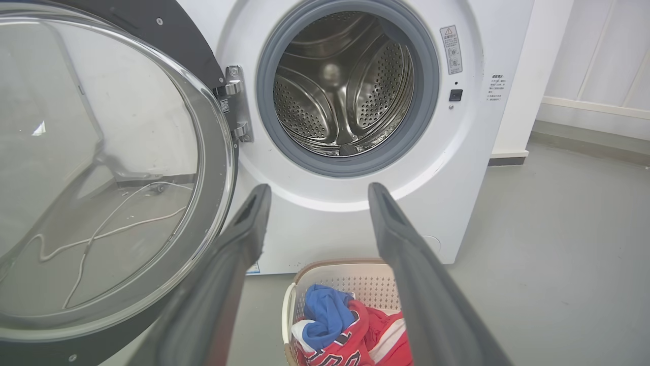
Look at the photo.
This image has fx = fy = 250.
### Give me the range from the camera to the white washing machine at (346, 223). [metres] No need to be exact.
0.59

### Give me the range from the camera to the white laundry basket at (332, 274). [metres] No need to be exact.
0.56

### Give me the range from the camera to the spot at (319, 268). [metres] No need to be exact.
0.55

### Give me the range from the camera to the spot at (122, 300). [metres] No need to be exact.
0.25

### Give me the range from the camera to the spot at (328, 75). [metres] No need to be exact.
0.72

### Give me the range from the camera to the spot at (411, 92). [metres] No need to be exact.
0.50

